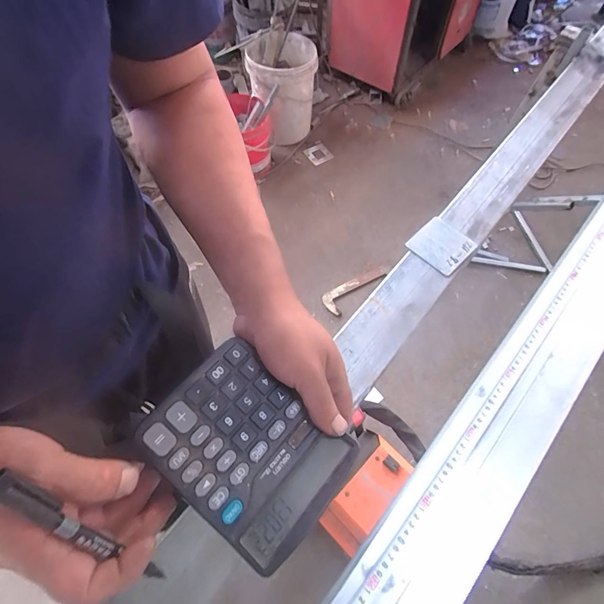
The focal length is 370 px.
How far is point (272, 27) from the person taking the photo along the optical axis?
1680 mm

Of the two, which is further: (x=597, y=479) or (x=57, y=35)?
(x=597, y=479)

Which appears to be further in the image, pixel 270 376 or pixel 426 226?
pixel 426 226

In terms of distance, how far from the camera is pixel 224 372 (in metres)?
0.31

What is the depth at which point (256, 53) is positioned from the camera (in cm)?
174.8

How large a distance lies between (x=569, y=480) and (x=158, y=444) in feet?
4.67

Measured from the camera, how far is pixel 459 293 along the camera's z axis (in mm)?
1495

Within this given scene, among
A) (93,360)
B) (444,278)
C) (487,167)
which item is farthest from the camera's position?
(487,167)

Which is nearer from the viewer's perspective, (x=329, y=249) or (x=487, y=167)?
(x=487, y=167)

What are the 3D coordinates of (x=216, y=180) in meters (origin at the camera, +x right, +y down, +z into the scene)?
(-0.074, -0.106, 0.324)

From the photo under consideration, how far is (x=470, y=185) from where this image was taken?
2.070ft

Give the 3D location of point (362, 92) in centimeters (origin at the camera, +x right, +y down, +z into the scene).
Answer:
(35.0, -120.6, 215.5)

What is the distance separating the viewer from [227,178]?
0.33 m

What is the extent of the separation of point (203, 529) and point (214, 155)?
0.39 meters

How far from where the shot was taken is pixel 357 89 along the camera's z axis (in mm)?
2159

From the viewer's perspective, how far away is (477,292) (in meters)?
1.49

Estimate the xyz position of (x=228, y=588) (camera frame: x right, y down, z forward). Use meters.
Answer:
(-0.205, 0.803, 1.047)

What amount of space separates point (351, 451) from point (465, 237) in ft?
1.40

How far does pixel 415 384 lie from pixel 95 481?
1.25 m

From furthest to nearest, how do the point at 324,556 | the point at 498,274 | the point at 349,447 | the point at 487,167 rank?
the point at 498,274 → the point at 324,556 → the point at 487,167 → the point at 349,447

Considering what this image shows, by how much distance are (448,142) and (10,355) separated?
219.6cm

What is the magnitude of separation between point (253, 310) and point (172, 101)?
0.21m

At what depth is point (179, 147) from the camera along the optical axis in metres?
0.33
